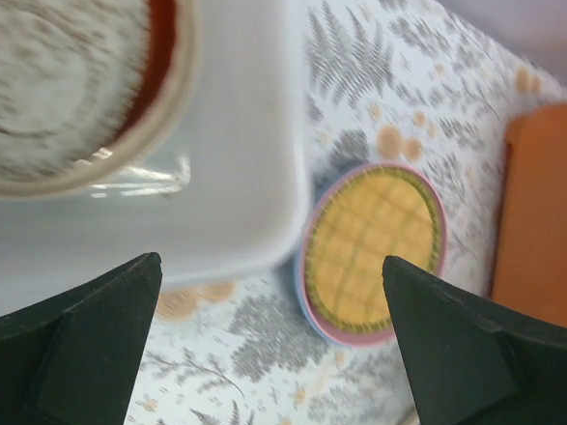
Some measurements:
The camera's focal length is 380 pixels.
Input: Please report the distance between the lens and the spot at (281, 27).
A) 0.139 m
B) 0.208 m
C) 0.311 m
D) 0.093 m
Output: B)
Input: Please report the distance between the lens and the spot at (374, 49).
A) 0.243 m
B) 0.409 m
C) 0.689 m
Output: B)
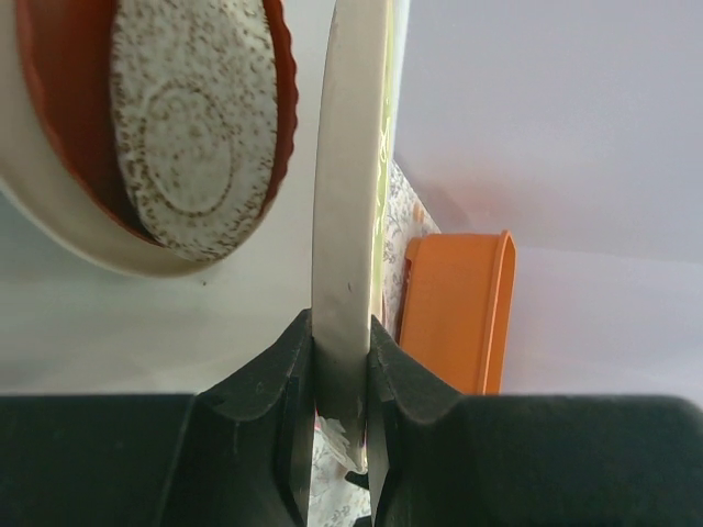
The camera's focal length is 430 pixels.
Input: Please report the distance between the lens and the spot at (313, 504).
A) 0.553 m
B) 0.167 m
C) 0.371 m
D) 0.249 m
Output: A)
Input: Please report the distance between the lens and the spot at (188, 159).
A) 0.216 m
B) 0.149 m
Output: A)
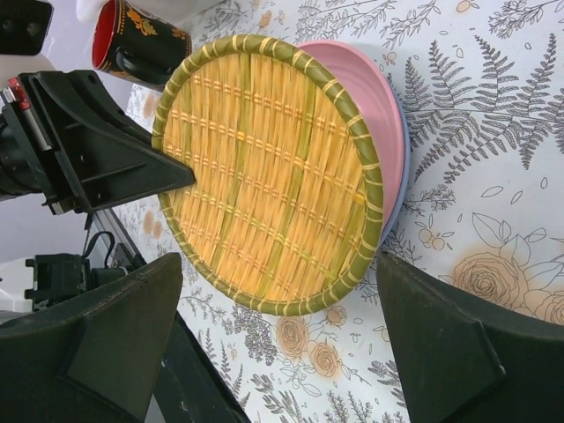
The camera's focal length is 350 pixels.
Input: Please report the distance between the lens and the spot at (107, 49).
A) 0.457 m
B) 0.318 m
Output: A)
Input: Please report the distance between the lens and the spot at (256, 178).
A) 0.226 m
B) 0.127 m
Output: A)
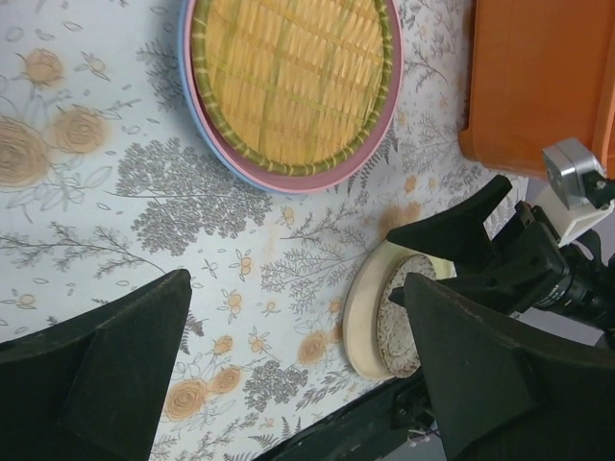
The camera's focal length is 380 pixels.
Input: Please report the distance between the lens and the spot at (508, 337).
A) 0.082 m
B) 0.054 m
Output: A)
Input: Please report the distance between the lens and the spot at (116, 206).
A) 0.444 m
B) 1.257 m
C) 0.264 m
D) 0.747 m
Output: C)
